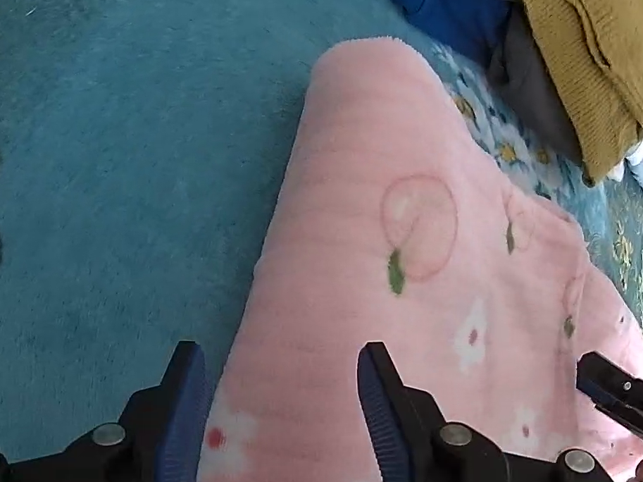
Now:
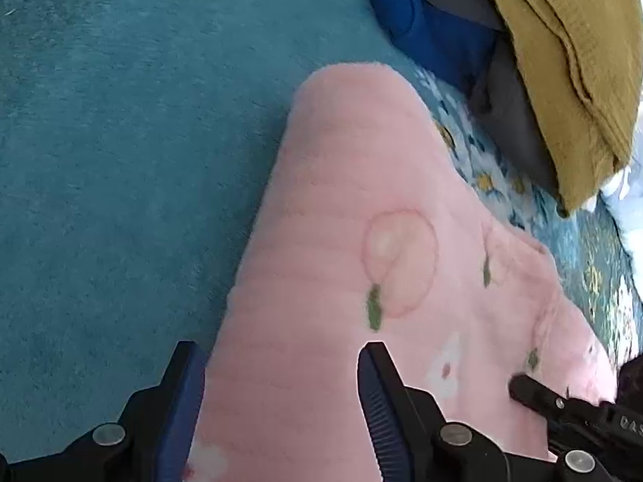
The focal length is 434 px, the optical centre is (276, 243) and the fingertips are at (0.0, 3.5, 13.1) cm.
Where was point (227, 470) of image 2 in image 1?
[256, 433]
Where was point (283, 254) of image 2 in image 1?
[305, 221]
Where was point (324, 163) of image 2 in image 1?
[341, 133]
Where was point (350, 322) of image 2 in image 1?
[372, 286]
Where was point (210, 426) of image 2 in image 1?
[238, 391]
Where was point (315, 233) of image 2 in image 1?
[335, 199]
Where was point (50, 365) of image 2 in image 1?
[84, 340]
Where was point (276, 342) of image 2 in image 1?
[301, 307]
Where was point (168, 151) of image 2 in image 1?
[191, 132]
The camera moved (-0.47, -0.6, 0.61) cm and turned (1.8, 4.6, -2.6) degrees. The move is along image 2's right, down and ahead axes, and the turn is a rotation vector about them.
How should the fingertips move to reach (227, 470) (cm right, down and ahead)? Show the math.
In image 1: (256, 433)
Lens distortion: too large to triangulate
Depth by eye ≈ 12.7 cm
Right of the camera ≈ -1.6 cm
Down from the camera ≈ 7.4 cm
Offset = (right, down, depth) − fingertips = (-1.6, 7.4, 12.7) − (0.0, 3.5, 13.1) = (-1.6, 3.9, -0.4) cm
Between the fingers? no
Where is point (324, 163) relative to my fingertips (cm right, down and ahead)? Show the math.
In image 1: (341, 133)
Lens distortion: too large to triangulate
Depth by eye ≈ 17.5 cm
Right of the camera = (x − centre x) × depth ÷ focal length = (324 − 276) × 17.5 ÷ 434 = 1.9 cm
Down from the camera = (y − centre y) × depth ÷ focal length = (163 − 243) × 17.5 ÷ 434 = -3.2 cm
Offset = (right, down, depth) − fingertips = (1.9, -3.2, 17.5) − (0.0, 3.5, 13.1) = (1.9, -6.7, 4.4) cm
Between the fingers? no
